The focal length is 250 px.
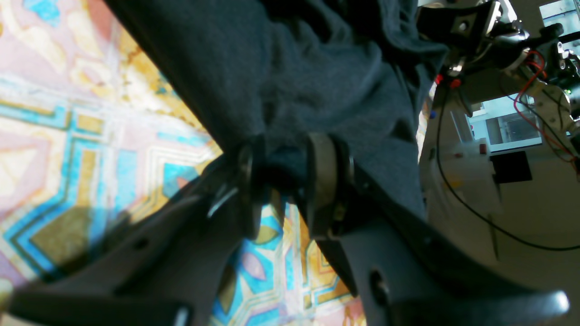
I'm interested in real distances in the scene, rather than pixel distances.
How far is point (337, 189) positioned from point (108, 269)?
0.067m

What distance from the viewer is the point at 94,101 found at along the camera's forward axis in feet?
0.252

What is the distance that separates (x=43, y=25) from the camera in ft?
0.236

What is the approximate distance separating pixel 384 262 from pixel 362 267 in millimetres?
14

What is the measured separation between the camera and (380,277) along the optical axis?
7.4 centimetres

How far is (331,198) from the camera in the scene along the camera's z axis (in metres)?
0.089

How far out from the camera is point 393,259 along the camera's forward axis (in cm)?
6.8

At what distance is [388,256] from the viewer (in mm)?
70

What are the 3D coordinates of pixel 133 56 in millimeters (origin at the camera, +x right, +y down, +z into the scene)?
(-59, -40, 89)

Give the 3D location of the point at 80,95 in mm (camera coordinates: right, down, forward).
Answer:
(-66, -22, 75)

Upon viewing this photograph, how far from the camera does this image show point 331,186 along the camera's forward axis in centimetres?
8.9

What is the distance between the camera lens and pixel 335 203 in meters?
0.090
